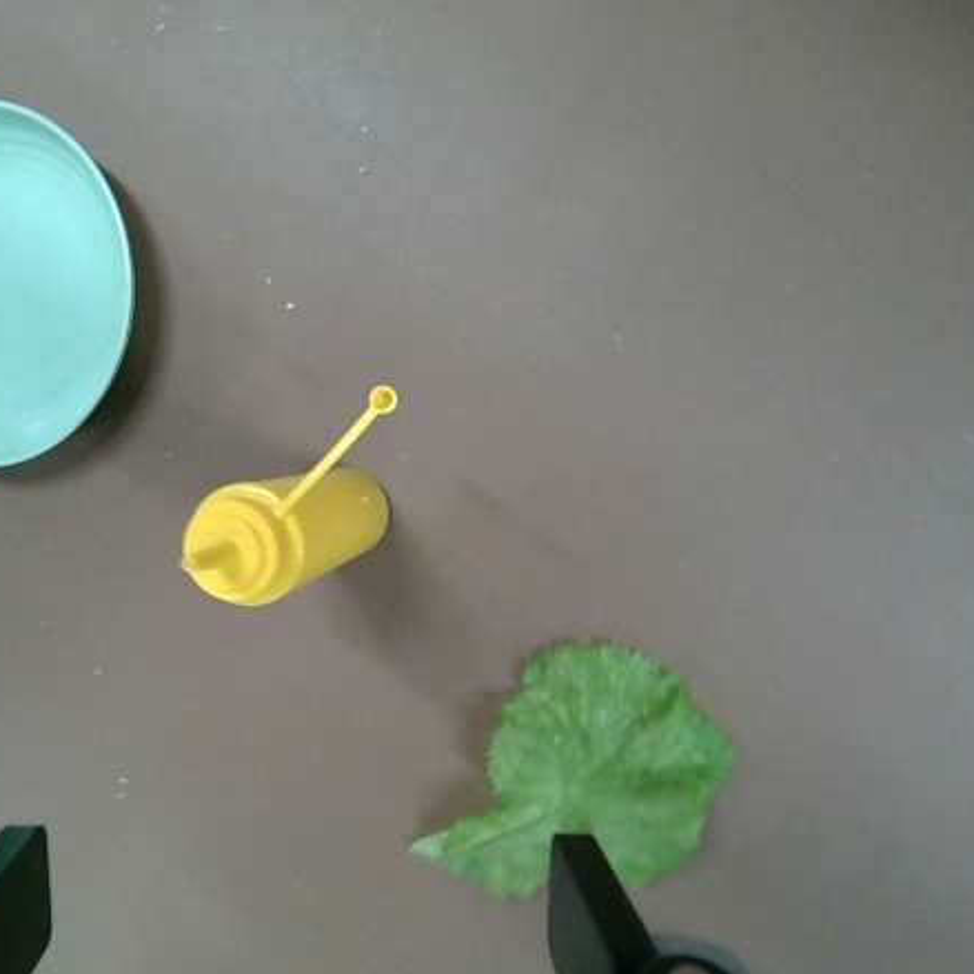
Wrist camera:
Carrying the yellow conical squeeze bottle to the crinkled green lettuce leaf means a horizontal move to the right in the frame.
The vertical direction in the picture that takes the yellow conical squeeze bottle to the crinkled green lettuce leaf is down.
